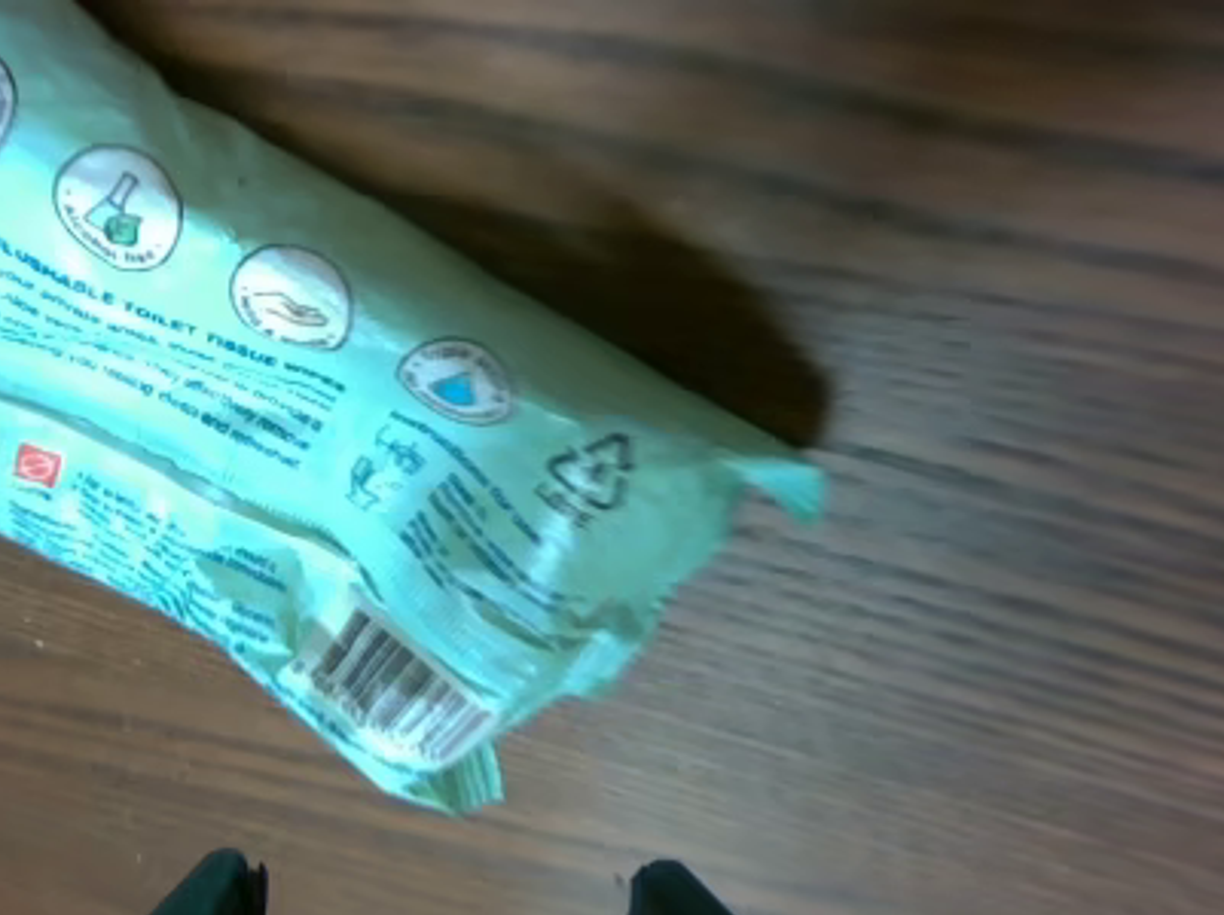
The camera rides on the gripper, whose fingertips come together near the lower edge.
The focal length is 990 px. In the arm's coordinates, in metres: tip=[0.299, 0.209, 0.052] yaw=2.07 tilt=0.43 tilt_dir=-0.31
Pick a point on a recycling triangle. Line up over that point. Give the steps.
Recycling triangle: pixel (593, 474)
Where the gripper would land: (563, 661)
Gap right in the picture ≈ 0.001 m
Gap up in the picture ≈ 0.027 m
Picture right, in the arm's axes = (cos(yaw), sin(yaw)) = (cos(2.07), sin(2.07)) = (-0.479, 0.878)
Picture up, in the arm's axes = (-sin(yaw), cos(yaw)) = (-0.878, -0.479)
Move = gap right · picture right + gap up · picture up = 0.001 · (-0.479, 0.878) + 0.027 · (-0.878, -0.479) = (-0.024, -0.012) m
New position = tip + move = (0.299, 0.209) + (-0.024, -0.012) = (0.275, 0.197) m
Distance to move = √((-0.024)² + (-0.012)²) = 0.027 m
Already lined up (within 0.02 m)? 0.027 ≥ 0.02, so no
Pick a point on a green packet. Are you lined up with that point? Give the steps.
Green packet: pixel (239, 459)
Where the gripper would land: (563, 661)
Gap right in the picture ≈ -0.039 m
Gap up in the picture ≈ 0.021 m
Picture right, in the arm's axes = (cos(yaw), sin(yaw)) = (cos(2.07), sin(2.07)) = (-0.479, 0.878)
Picture up, in the arm's axes = (-sin(yaw), cos(yaw)) = (-0.878, -0.479)
Move = gap right · picture right + gap up · picture up = -0.039 · (-0.479, 0.878) + 0.021 · (-0.878, -0.479) = (0.000, -0.044) m
New position = tip + move = (0.299, 0.209) + (0.000, -0.044) = (0.299, 0.165) m
Distance to move = √(0.000² + (-0.044)²) = 0.044 m
Lined up (within 0.02 m)? 0.044 ≥ 0.02, so no
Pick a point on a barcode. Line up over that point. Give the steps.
Barcode: pixel (395, 678)
Where the gripper would land: (563, 661)
Gap right in the picture ≈ -0.021 m
Gap up in the picture ≈ -0.008 m
Picture right, in the arm's axes = (cos(yaw), sin(yaw)) = (cos(2.07), sin(2.07)) = (-0.479, 0.878)
Picture up, in the arm's axes = (-sin(yaw), cos(yaw)) = (-0.878, -0.479)
Move = gap right · picture right + gap up · picture up = -0.021 · (-0.479, 0.878) + (-0.008) · (-0.878, -0.479) = (0.017, -0.015) m
New position = tip + move = (0.299, 0.209) + (0.017, -0.015) = (0.316, 0.194) m
Distance to move = √(0.017² + (-0.015)²) = 0.023 m
Already lined up (within 0.02 m)? 0.023 ≥ 0.02, so no
